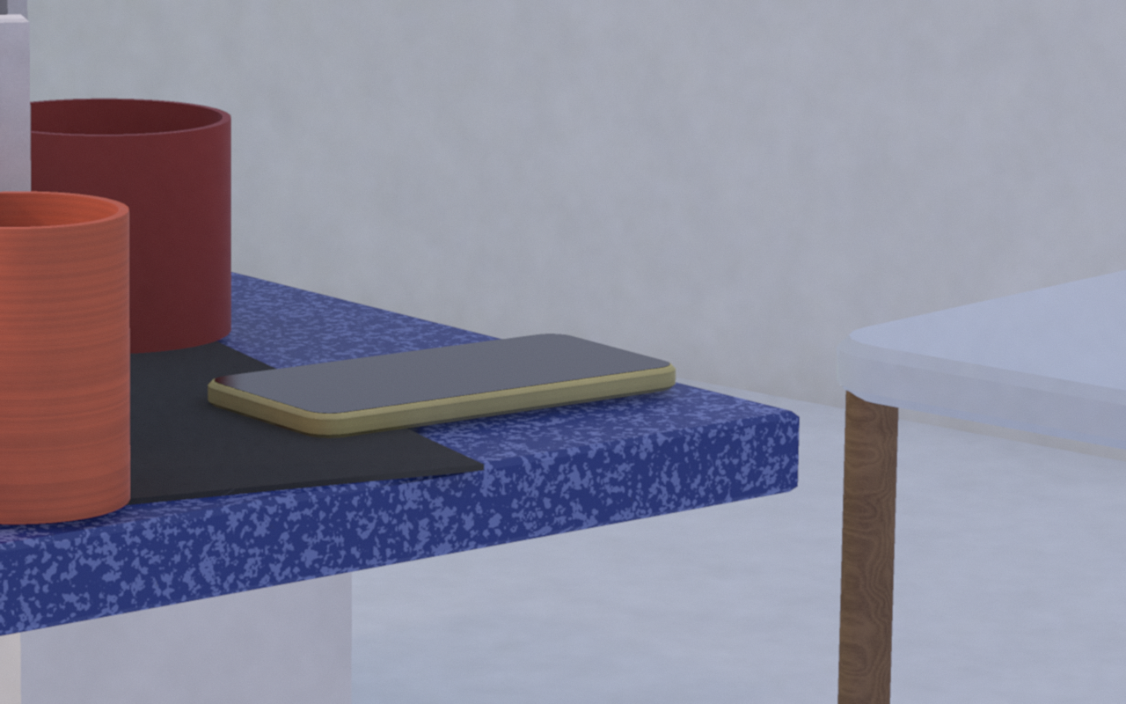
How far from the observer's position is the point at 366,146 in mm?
4910

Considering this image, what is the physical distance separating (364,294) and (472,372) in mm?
3335

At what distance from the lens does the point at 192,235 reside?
1681 millimetres

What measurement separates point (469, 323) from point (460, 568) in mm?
968

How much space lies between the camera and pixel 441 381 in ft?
5.236

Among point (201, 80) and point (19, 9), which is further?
point (201, 80)

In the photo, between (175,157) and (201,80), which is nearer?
(175,157)

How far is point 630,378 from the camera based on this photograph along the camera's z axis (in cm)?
161.4

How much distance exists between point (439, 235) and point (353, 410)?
331.4 cm

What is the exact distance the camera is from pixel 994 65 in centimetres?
436.6

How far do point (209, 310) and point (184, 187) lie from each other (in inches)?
1.87

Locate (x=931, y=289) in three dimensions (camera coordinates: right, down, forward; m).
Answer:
(0.343, -0.058, 4.450)

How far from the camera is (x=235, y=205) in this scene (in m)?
5.050

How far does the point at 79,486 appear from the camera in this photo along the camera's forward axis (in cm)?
142.8

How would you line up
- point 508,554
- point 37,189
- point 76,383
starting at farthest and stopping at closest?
1. point 508,554
2. point 37,189
3. point 76,383

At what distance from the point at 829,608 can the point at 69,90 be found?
1.667 metres

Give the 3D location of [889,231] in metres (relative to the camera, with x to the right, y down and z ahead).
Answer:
(0.306, -0.113, 4.473)

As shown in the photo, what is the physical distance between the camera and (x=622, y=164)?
4681 millimetres

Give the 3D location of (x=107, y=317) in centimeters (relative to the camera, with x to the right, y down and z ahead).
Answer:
(-13.6, -1.0, 142.7)

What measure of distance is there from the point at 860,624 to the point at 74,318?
114.4 cm

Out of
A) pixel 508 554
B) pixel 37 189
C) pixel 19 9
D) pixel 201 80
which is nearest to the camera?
pixel 19 9

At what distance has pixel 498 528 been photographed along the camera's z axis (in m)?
1.528

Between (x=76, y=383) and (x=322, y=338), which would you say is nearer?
(x=76, y=383)
